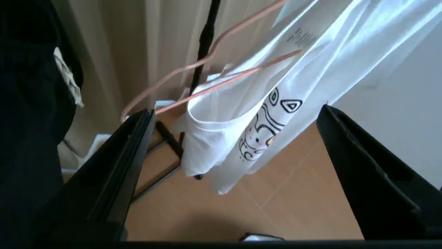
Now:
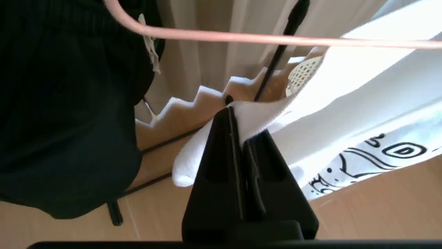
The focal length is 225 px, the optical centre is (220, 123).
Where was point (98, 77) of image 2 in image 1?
[17, 114]
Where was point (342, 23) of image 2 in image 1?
[243, 41]
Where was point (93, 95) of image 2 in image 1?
[14, 134]
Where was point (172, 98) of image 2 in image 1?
[98, 135]
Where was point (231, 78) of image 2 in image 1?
[157, 103]
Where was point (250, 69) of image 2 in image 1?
[173, 91]
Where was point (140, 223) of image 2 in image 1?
out of view
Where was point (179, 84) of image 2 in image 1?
[103, 117]
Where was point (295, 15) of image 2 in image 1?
[203, 36]
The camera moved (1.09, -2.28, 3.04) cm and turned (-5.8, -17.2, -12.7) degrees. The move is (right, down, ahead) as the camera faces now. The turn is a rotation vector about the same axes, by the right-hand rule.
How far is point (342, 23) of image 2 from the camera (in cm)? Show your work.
In image 1: (243, 41)
Lens distortion: small
With the camera's turn undone = (243, 41) rotated by (5.8, 17.2, 12.7) degrees = (342, 21)
Shift in y = 21 - 23 = -2 px, too small to triangulate
Estimated depth: about 117.9 cm
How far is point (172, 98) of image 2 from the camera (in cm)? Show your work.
In image 1: (98, 135)
Lens distortion: small
With the camera's turn undone = (98, 135) rotated by (5.8, 17.2, 12.7) degrees = (177, 95)
Shift in x = 177 - 172 = 5 px, too small to triangulate
Estimated depth: about 114.1 cm
